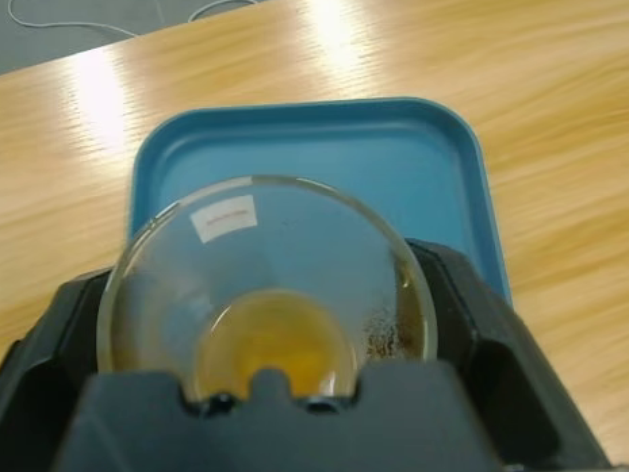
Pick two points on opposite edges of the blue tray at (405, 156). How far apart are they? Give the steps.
True span ≈ 17.3 cm
Edge pixels: (143, 143), (490, 203)
Span in pixels = √((490 − 143)² + (203 − 143)²) = 352 px
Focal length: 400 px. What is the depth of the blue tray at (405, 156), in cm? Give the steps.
Distance = focal length × true span ÷ span in pixels = 400 × 17.3 ÷ 352 = 19.7 cm
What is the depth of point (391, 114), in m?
0.21
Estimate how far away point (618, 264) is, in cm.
18.4
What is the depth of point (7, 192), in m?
0.22
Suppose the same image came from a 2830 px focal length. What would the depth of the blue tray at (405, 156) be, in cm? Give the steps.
Distance = focal length × true span ÷ span in pixels = 2830 × 17.3 ÷ 352 = 139.1 cm
